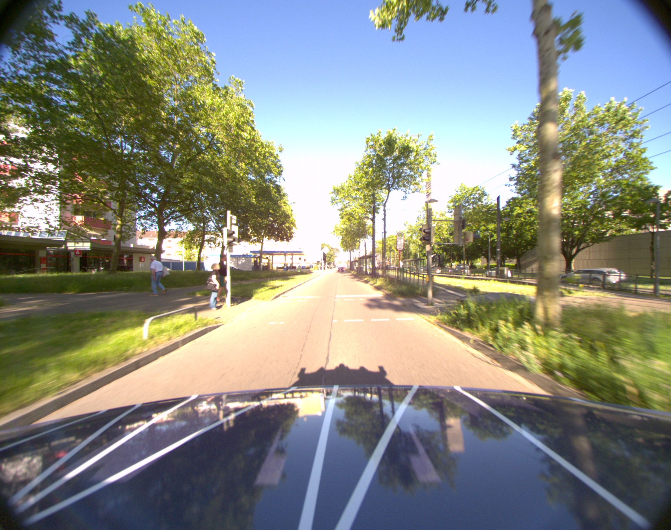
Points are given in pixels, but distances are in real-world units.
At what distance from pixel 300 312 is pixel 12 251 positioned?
33.6m

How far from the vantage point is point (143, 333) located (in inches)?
207

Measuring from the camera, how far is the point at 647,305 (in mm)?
9086

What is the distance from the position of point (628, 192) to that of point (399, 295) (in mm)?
38436

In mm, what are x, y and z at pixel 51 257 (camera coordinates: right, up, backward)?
(-32180, 1145, -26599)

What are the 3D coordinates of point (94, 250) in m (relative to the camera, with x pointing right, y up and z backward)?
(-30.85, 2.19, -29.96)

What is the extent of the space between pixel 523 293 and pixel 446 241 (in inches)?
2294

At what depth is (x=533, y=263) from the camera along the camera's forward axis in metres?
46.7

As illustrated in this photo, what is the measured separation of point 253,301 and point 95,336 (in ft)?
19.0

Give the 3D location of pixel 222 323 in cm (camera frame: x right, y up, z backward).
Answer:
(-342, -167, -703)

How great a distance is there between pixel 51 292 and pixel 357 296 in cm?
1477

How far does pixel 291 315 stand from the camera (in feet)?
27.1

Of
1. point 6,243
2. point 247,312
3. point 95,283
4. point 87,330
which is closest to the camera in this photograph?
point 87,330

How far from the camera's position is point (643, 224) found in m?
23.3

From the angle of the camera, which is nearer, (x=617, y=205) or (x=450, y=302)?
(x=450, y=302)

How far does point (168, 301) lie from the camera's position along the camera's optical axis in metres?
9.93

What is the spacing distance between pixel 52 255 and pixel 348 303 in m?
38.8

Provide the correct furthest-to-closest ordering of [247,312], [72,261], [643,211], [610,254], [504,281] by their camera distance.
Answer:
[610,254]
[72,261]
[643,211]
[504,281]
[247,312]

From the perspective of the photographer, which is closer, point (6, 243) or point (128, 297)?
point (128, 297)

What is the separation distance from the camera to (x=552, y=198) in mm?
3665

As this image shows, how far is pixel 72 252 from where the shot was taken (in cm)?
2832

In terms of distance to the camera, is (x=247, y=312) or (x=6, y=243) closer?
(x=247, y=312)

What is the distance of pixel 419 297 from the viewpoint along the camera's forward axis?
10924mm
